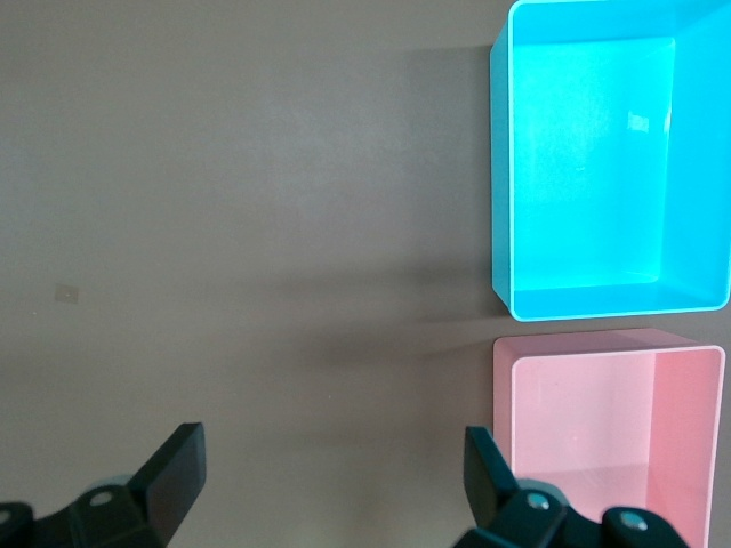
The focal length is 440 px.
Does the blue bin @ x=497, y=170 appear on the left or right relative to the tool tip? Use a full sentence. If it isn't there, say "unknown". To reach the blue bin @ x=497, y=170, the hand has to go right.
